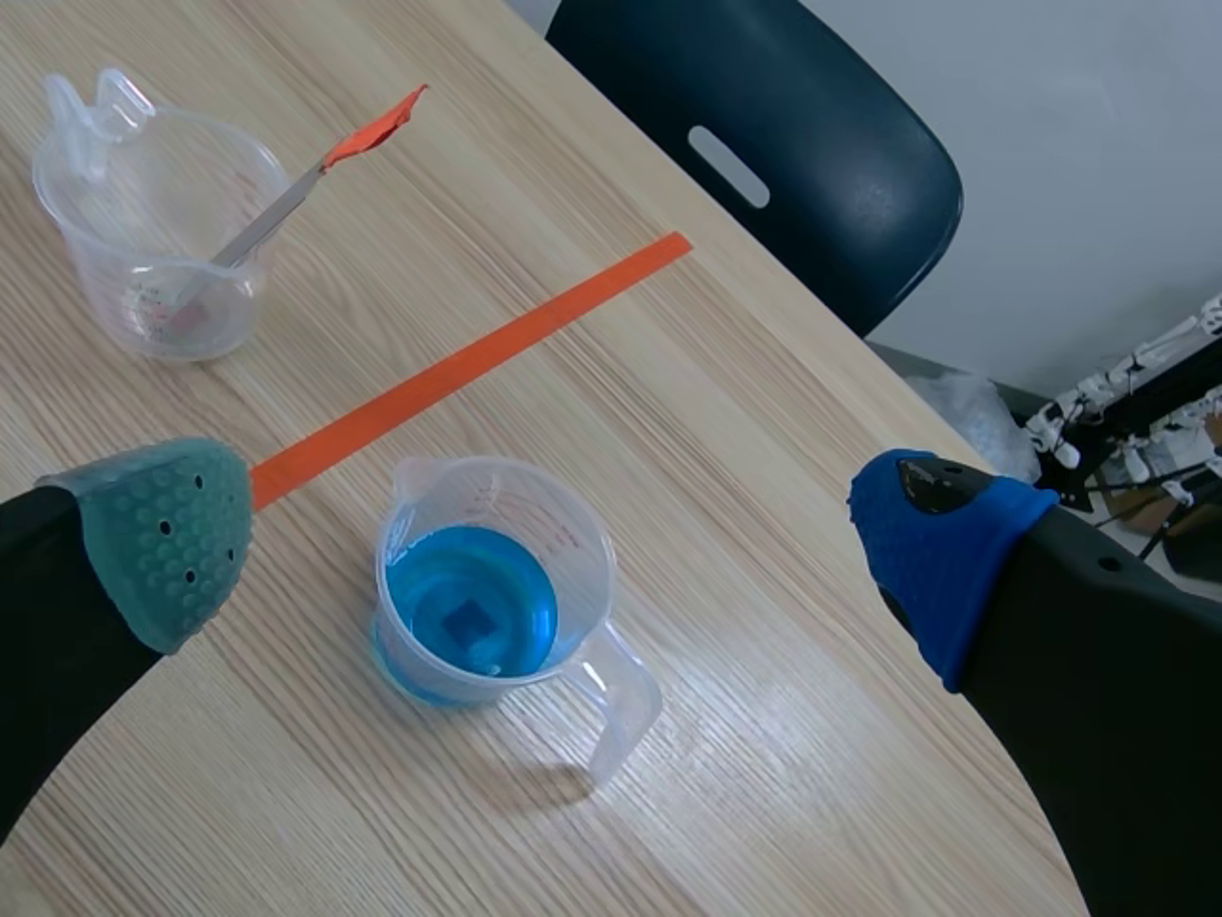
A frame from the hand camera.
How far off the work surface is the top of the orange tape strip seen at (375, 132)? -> 6.9 inches
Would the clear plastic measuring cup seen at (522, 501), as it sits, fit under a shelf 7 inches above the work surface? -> yep
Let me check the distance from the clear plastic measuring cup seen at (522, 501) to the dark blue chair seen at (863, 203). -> 19.0 inches
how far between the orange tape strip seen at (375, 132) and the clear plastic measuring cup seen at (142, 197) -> 6.7 inches
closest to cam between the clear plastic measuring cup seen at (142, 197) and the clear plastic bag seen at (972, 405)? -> the clear plastic measuring cup
